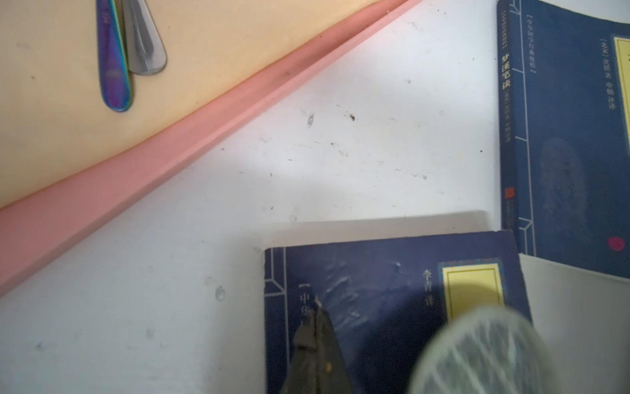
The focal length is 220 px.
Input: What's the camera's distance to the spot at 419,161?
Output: The camera sees the spot at 419,161 at a depth of 5.1 inches.
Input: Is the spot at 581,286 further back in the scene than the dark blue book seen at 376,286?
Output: Yes
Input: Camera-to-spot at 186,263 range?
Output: The estimated depth of the spot at 186,263 from the camera is 3.8 inches.
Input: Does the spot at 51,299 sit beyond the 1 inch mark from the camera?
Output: Yes
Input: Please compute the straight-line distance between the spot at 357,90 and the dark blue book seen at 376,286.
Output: Straight-line distance, the spot at 357,90 to the dark blue book seen at 376,286: 3.9 inches.
